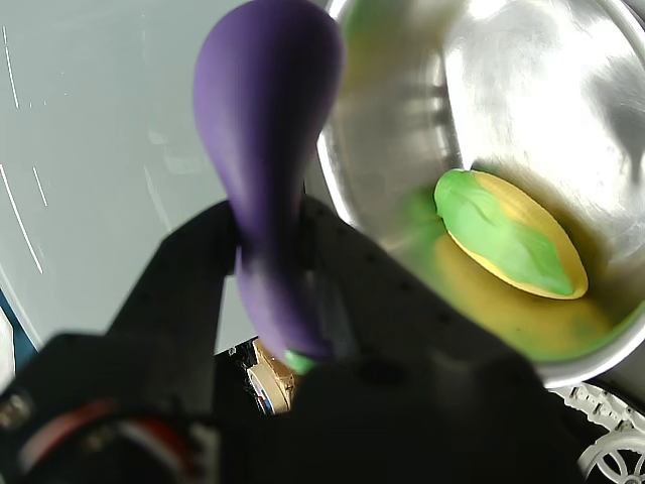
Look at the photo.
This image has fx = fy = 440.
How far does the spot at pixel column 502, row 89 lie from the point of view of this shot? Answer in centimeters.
23.2 centimeters
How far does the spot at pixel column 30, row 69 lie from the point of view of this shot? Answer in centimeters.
29.9 centimeters
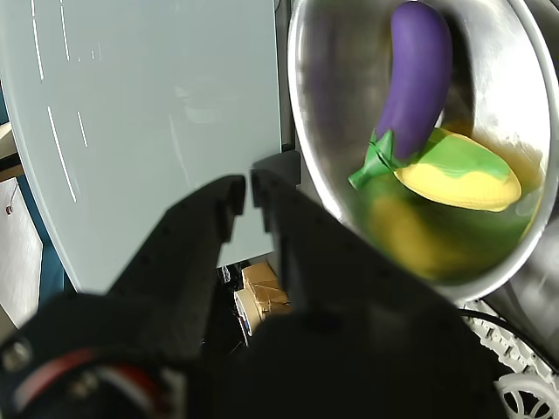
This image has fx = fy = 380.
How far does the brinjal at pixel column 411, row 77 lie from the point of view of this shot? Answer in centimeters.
21.4 centimeters
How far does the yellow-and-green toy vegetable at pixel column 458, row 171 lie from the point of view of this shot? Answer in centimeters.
20.9 centimeters
